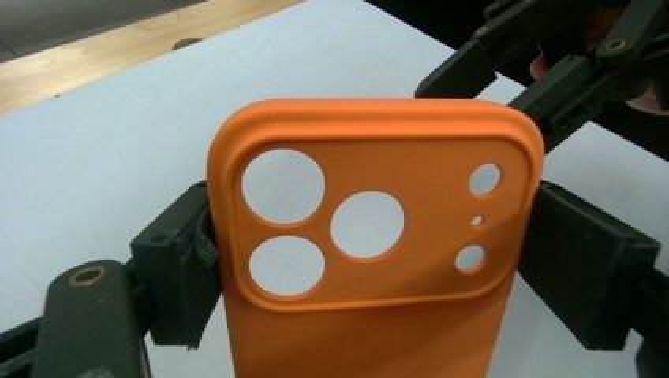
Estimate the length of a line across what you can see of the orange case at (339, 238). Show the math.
Physical size ≈ 6.8 cm
Edge pixels: (216, 238), (523, 238)
Size in pixels = 523 - 216 = 307 px
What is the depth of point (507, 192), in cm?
7.3
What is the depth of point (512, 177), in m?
0.071
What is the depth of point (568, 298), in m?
0.067
